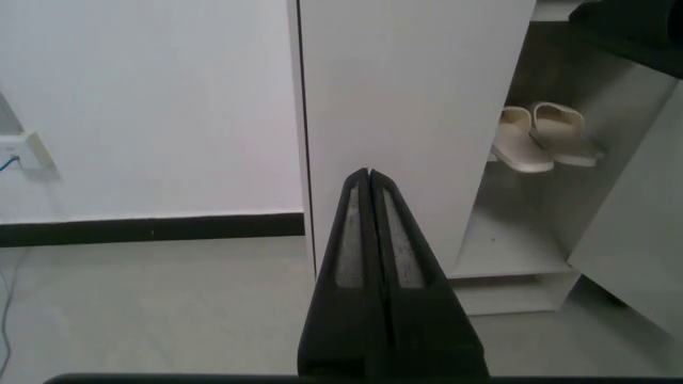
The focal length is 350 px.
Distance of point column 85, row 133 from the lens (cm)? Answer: 78.3 cm
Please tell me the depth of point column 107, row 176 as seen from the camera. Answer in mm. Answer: 853 mm
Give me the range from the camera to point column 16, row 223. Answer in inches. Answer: 36.1 in
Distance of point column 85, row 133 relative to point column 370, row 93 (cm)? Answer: 69.8 cm
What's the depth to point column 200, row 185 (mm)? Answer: 884 mm
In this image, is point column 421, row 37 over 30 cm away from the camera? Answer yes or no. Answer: yes
